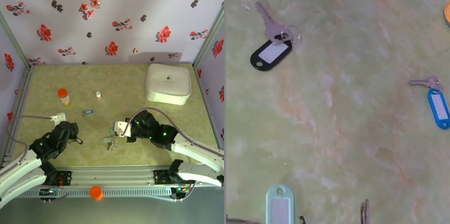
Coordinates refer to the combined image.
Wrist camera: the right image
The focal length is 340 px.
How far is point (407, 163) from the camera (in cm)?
33.0
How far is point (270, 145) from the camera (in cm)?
28.2
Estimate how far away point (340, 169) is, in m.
0.299
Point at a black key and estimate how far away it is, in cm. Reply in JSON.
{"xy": [273, 52], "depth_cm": 31.9}
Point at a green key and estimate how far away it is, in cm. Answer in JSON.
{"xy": [279, 205], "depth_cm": 26.3}
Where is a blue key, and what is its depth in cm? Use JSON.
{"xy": [437, 106], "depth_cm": 37.3}
